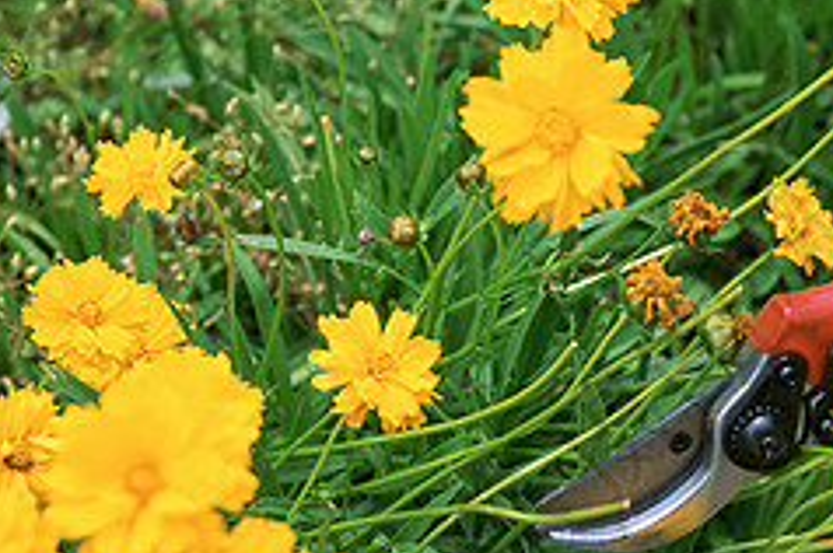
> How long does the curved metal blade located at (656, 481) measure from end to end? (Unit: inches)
2.9 inches.
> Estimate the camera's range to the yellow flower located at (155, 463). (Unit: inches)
22.6 inches.
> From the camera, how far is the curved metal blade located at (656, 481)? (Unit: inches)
29.0 inches.
